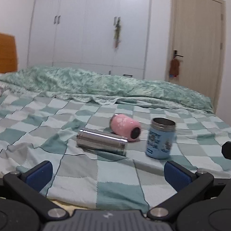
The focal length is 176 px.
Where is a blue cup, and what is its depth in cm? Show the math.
Position in the image: (160, 141)
Opposite edges: (157, 159), (164, 118)
Span in pixels = √((164 − 157)² + (159 − 118)²) = 42 px
Real span ≈ 12.7 cm
Depth = focal length × real span / span in pixels = 176 × 12.7 / 42 = 53.2 cm
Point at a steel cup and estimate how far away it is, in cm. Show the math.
Position in the image: (102, 141)
Opposite edges: (76, 136), (126, 146)
Span in pixels = √((126 − 76)² + (146 − 136)²) = 51 px
Real span ≈ 15.1 cm
Depth = focal length × real span / span in pixels = 176 × 15.1 / 51 = 52.1 cm
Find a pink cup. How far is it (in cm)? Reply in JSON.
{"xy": [125, 127], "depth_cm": 60.7}
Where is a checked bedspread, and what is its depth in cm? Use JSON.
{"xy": [86, 173], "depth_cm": 39.1}
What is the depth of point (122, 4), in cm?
200.6
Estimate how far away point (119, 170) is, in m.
0.427
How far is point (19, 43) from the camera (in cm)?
202.1
